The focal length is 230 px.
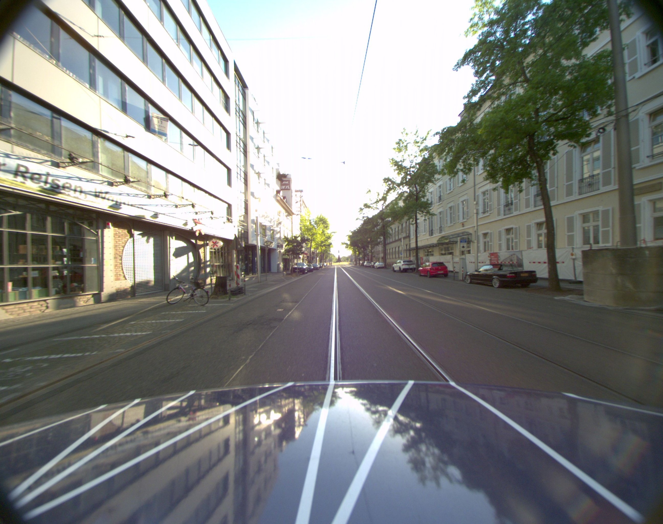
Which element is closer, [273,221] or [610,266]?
[610,266]

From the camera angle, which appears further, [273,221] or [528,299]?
[273,221]

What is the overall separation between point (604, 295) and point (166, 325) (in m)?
13.7

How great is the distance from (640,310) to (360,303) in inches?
330

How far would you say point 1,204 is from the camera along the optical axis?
263 inches

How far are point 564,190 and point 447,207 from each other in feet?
49.3

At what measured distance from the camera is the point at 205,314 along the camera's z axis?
7995 mm

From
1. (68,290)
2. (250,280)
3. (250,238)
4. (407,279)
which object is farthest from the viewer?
(250,238)

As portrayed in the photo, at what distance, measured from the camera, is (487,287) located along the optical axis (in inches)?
541

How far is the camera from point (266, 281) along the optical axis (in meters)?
20.6

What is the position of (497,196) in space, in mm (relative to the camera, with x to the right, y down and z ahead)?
(14073, -5837, 19860)

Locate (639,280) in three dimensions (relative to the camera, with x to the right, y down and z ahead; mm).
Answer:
(9133, 459, 6923)

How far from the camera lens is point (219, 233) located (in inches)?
698

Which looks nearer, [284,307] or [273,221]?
[284,307]

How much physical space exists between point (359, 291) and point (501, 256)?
13458 mm

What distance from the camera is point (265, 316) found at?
7508 mm

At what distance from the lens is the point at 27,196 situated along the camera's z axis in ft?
22.1

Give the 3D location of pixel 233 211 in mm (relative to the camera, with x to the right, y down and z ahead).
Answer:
(-8634, -4634, 20267)

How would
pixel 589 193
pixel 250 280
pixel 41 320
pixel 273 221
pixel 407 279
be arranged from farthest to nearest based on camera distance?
1. pixel 273 221
2. pixel 250 280
3. pixel 407 279
4. pixel 589 193
5. pixel 41 320

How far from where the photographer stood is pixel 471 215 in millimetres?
23988

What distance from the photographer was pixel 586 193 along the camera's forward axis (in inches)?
514

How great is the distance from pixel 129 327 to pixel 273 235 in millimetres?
28900

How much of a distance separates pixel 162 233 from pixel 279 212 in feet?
83.2
